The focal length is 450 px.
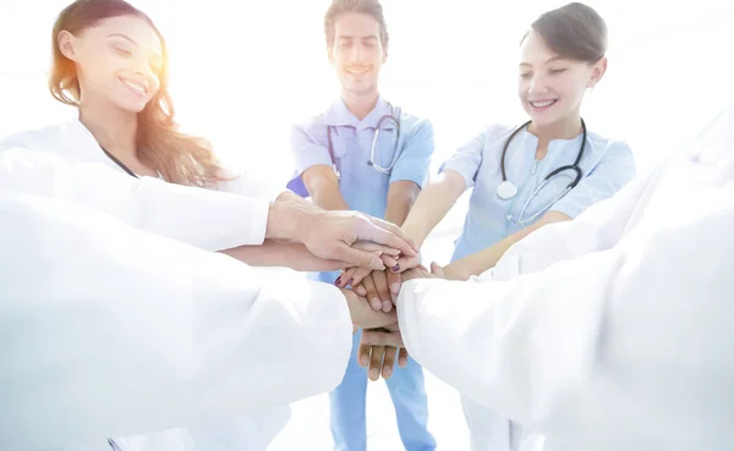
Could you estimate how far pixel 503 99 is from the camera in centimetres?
331

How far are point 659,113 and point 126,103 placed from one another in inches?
92.9

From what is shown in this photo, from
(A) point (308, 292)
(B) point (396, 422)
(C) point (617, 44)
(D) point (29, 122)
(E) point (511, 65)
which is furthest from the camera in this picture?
(E) point (511, 65)

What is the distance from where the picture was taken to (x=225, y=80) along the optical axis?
88.4 inches

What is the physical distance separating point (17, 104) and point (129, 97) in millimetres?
1550

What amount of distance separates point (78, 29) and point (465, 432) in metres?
1.54

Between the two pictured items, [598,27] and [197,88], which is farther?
[197,88]

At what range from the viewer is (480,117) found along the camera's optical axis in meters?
3.25

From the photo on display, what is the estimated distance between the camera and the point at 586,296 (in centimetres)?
34

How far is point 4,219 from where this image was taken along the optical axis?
0.36 m

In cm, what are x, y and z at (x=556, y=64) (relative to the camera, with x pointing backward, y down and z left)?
(-106, -39, -45)

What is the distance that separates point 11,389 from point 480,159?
1116 millimetres

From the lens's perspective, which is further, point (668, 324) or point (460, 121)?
point (460, 121)

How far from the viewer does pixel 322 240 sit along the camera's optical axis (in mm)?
895

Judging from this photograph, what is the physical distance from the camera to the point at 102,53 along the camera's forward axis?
3.29 ft

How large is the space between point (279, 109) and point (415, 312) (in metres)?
1.93

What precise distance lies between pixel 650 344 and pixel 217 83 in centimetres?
227

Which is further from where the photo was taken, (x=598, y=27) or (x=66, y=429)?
(x=598, y=27)

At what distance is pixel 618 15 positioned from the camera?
2416 millimetres

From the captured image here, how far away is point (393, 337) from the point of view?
0.97 meters

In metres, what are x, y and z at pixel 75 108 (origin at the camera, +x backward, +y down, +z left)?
(-1.14, -0.30, 0.75)

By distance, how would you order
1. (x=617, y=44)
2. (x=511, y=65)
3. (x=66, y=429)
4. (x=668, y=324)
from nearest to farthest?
(x=668, y=324) → (x=66, y=429) → (x=617, y=44) → (x=511, y=65)

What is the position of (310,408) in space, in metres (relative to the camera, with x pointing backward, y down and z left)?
(-1.62, 0.67, 0.21)
